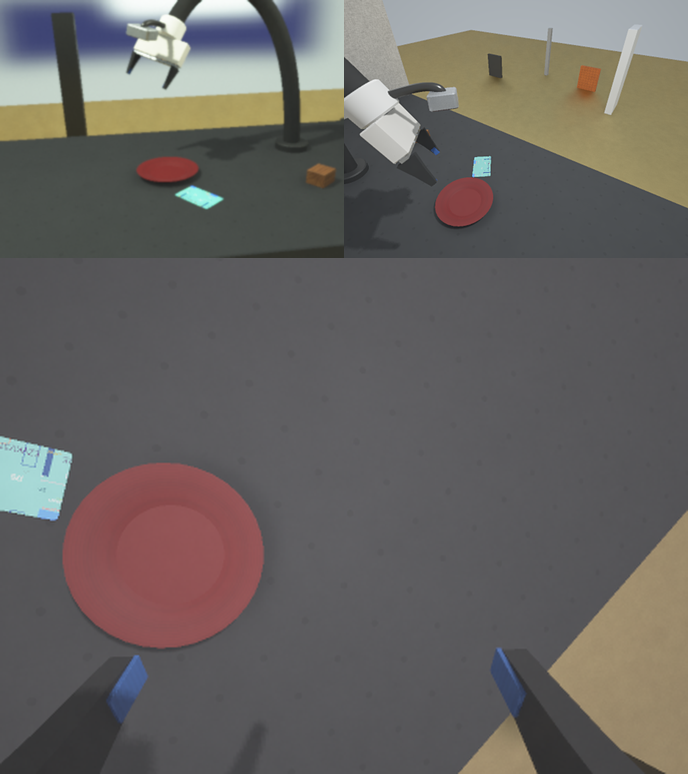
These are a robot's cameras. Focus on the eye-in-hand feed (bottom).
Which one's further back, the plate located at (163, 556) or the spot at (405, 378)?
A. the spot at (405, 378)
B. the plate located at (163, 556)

A. the spot at (405, 378)

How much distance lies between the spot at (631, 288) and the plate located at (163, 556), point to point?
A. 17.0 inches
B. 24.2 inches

B. 24.2 inches

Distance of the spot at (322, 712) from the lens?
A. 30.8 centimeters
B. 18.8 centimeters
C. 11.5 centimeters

A. 30.8 centimeters

